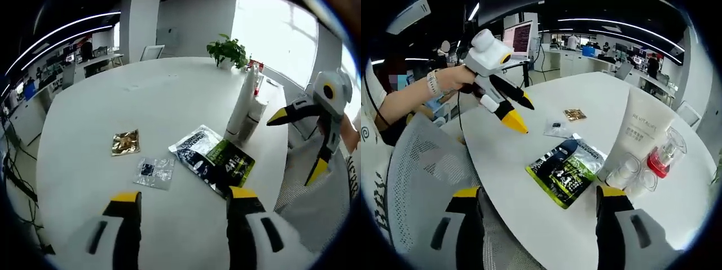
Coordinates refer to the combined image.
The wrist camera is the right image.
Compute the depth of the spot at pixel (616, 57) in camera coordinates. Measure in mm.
roughly 3453 mm

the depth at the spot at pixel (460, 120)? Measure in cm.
roughly 38.8 cm

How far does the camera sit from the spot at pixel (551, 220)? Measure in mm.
roughly 161 mm

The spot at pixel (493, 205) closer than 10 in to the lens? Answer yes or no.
yes

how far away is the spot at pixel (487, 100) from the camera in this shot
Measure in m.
roughly 0.158 m

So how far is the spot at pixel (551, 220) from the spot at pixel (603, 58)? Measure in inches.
roughly 109.4 in

